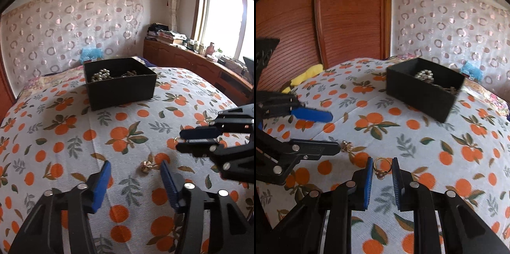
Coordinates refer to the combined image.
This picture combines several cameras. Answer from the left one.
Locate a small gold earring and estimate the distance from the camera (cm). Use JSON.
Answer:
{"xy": [145, 167], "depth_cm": 13.8}

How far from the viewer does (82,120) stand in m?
0.196

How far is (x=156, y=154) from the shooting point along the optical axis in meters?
0.155

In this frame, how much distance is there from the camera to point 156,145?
16.5 centimetres

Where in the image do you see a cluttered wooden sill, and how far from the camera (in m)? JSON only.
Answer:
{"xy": [194, 56], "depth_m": 1.093}

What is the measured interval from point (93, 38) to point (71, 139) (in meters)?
2.022

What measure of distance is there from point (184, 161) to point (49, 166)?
0.617 feet

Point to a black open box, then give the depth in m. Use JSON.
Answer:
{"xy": [119, 86], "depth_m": 0.193}

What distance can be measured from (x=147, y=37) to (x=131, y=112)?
7.452 ft

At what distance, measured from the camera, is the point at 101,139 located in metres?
0.170

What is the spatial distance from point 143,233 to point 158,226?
18 millimetres

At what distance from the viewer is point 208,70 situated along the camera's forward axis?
100.3 centimetres

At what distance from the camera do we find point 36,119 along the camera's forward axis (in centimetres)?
19.7

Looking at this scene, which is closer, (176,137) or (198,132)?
(198,132)

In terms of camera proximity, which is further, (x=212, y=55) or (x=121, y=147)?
(x=212, y=55)

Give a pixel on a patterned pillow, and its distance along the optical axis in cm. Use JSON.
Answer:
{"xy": [48, 81], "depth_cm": 97.2}

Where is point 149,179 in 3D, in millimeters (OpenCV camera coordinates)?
(26, 62, 131)

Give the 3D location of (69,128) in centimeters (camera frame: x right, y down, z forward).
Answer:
(-9.6, 0.2, 18.2)

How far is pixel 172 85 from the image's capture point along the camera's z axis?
29.5 centimetres

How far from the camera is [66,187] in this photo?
0.389 ft

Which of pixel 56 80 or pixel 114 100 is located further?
pixel 56 80
